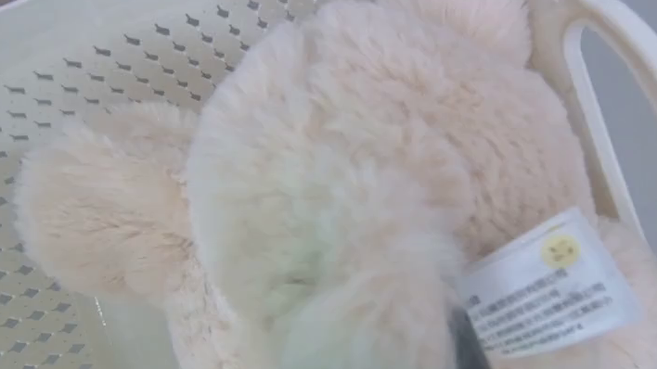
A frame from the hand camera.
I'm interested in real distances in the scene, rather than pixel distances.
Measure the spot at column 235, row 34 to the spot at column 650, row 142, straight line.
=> 27.4 centimetres
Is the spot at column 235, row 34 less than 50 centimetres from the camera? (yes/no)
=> yes
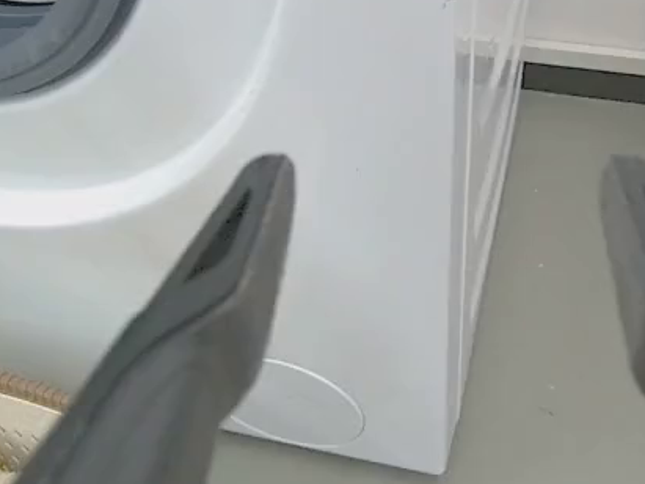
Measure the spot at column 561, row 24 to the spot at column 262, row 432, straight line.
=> 55.1 centimetres
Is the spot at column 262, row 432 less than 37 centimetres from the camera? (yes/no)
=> no
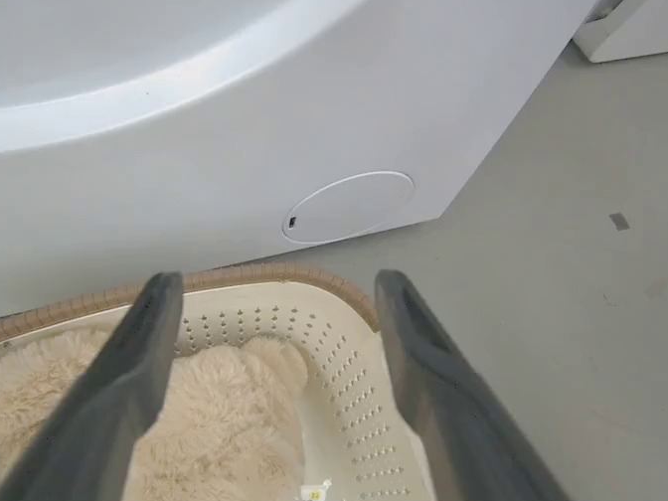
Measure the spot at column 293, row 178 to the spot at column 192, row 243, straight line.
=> 10.1 centimetres
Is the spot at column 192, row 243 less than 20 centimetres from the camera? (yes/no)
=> no
